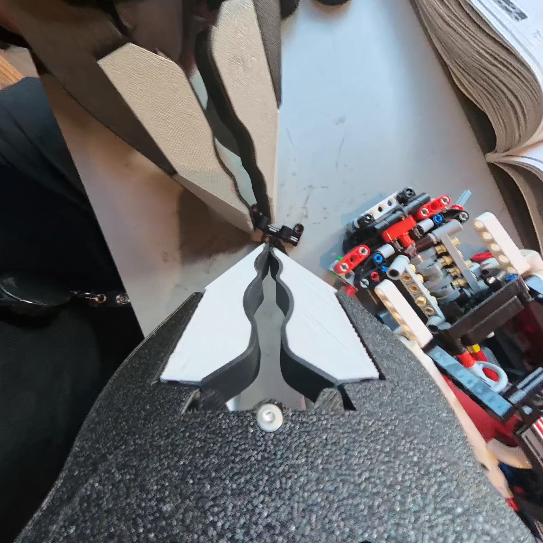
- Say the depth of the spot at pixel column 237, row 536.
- 37 millimetres
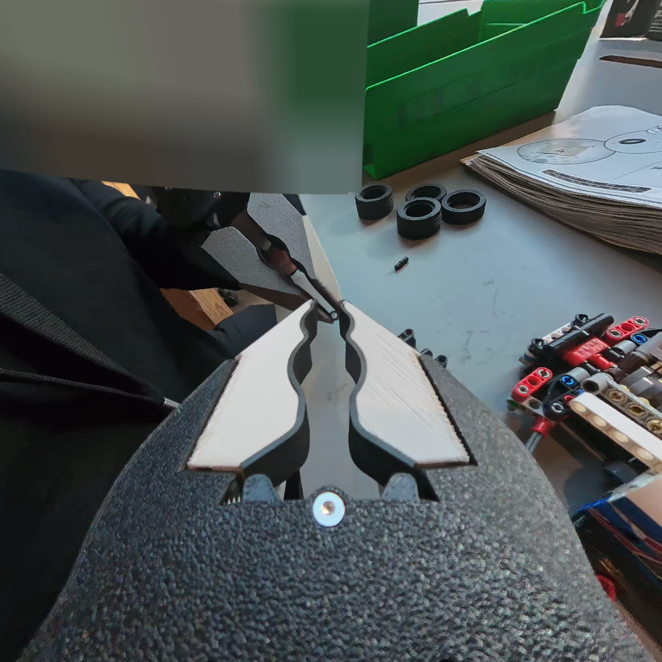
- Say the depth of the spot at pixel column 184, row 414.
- 74 millimetres
